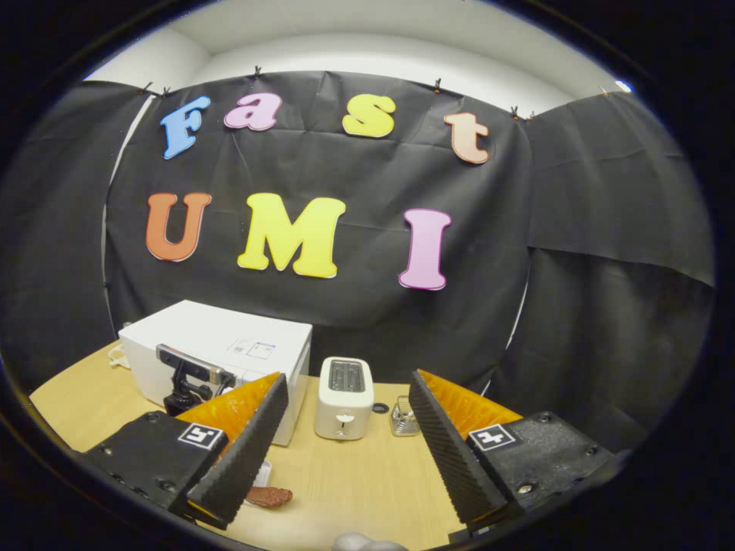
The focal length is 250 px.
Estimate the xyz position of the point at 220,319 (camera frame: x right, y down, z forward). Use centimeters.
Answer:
(-36.4, 12.5, 52.6)

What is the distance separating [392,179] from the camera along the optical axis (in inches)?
31.39

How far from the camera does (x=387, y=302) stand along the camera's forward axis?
0.82m

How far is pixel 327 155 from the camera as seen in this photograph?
0.77 m

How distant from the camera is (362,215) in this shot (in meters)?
0.81

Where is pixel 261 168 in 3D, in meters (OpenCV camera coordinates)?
(-0.369, -0.441, 0.746)

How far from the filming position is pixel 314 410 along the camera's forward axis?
55.6cm

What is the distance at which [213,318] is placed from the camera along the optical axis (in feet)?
1.71

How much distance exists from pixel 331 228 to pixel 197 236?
50.9cm

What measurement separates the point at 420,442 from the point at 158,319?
743 millimetres

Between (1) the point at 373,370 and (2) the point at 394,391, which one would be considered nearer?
(2) the point at 394,391

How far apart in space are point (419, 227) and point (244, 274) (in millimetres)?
634

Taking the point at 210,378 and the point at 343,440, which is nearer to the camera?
the point at 210,378

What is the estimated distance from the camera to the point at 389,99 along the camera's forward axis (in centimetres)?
74.2

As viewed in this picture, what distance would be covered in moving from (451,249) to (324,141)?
0.63 m

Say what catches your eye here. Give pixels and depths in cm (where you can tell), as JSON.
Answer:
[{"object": "oven", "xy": [224, 352], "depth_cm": 38.7}, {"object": "wire holder", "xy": [404, 417]}, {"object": "small white tray", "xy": [261, 475]}, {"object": "table", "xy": [354, 475]}]

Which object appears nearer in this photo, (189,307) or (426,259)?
(189,307)

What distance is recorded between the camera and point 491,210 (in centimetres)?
81.0
